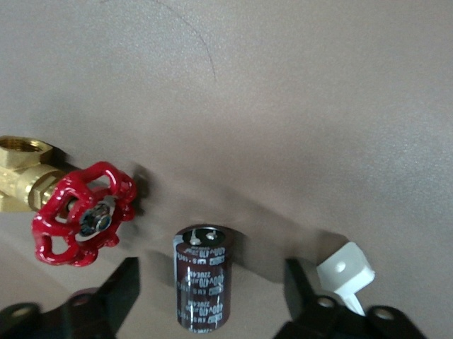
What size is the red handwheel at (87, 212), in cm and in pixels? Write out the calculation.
Real span ≈ 4.8 cm
Endpoints: (51, 264), (118, 169)
Apparent span = √((118 - 51)² + (264 - 169)²) = 116 px
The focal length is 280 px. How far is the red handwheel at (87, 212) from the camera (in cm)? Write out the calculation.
Depth = focal length × real span / apparent span = 280 × 4.8 / 116 = 11.6 cm
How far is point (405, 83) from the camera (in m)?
0.123
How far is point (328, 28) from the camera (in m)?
0.121
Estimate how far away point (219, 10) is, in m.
0.124
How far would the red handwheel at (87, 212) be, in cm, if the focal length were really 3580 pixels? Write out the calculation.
Depth = focal length × real span / apparent span = 3580 × 4.8 / 116 = 148.1 cm
